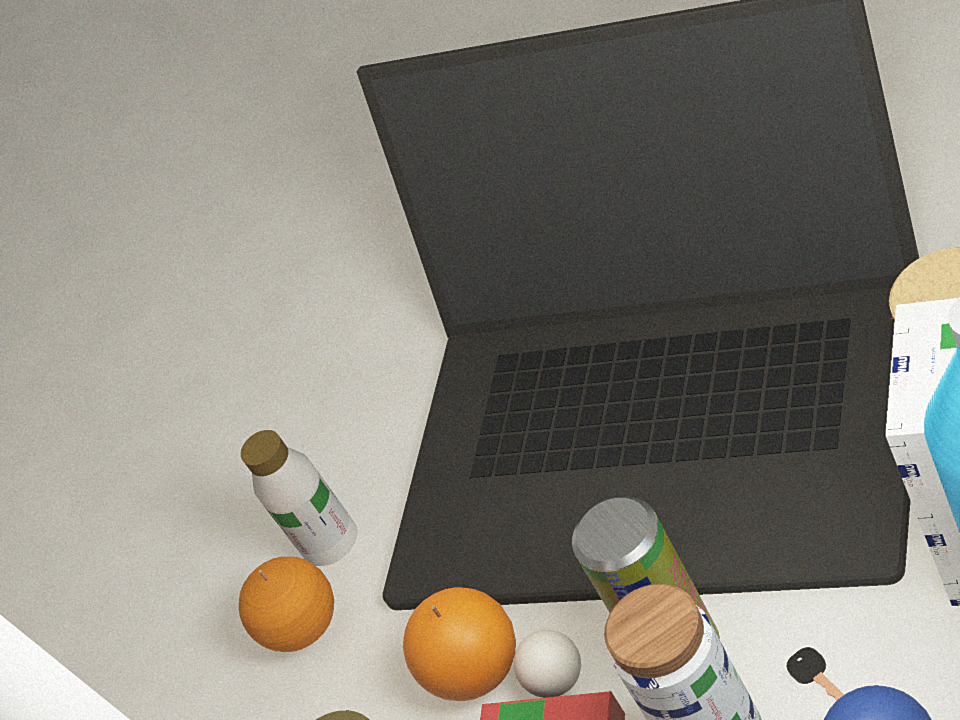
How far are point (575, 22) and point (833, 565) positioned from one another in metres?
0.65

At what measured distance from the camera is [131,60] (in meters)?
1.97

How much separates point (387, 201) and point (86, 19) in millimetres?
529

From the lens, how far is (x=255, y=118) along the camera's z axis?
182.6 cm

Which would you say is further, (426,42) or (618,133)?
(426,42)

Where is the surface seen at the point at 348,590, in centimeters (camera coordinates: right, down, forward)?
(-9.2, 16.1, 142.2)

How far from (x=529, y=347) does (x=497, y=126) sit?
0.17m

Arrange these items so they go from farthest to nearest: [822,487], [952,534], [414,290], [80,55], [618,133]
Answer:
[80,55], [414,290], [618,133], [822,487], [952,534]

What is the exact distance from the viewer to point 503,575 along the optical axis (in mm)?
1362

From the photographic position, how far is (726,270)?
1.43 meters

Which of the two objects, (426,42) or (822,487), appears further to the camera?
(426,42)

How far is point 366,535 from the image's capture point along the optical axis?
57.03 inches

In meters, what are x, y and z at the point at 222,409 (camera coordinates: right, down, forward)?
(-0.201, 0.039, 1.592)

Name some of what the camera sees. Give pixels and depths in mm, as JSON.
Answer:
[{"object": "laptop", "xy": [654, 299], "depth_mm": 1458}, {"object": "key", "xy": [811, 670], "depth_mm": 1234}]

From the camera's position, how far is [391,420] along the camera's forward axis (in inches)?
59.59

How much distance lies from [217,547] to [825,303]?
18.71 inches

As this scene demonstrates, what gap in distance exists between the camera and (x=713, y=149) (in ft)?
4.53

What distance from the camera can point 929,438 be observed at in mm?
1017
